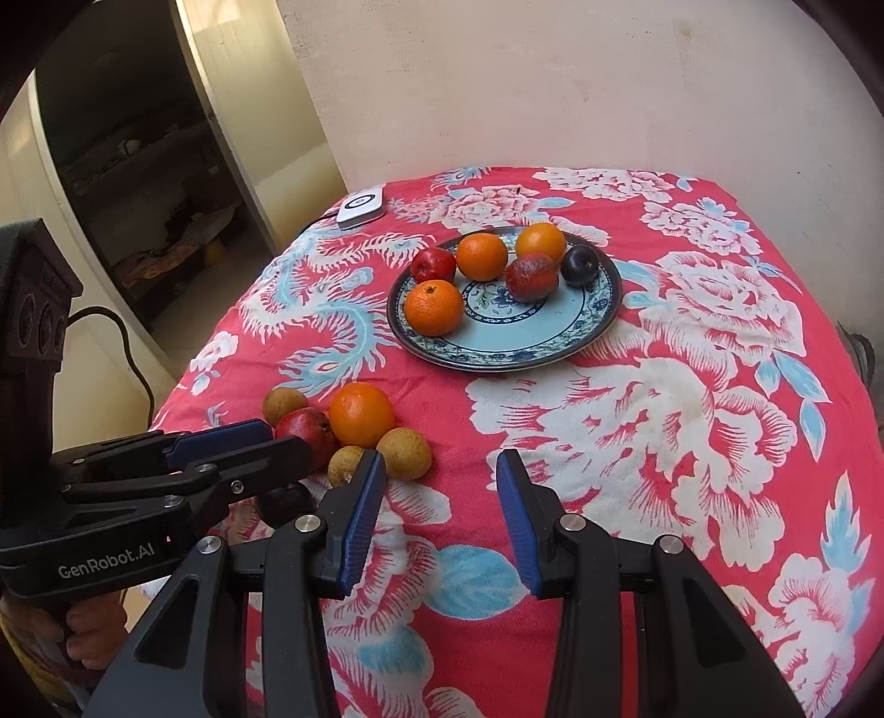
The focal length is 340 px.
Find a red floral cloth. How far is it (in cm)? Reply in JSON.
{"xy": [716, 420], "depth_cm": 12.4}
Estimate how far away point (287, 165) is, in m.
1.28
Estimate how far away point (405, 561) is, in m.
0.12
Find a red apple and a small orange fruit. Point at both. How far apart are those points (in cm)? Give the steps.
Red apple: at (434, 263), depth ~ 21.3 cm
Small orange fruit: at (480, 255), depth ~ 20.9 cm
Offset in the image plane ~ 3.0 cm
Depth offset = 21.3 - 20.9 = 0.4 cm
Total distance = sqrt(offset in the image plane**2 + depth offset**2) = sqrt(3.0**2 + 0.4**2) = 3.0 cm
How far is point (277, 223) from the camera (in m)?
1.33
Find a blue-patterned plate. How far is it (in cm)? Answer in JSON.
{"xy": [501, 335], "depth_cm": 18.9}
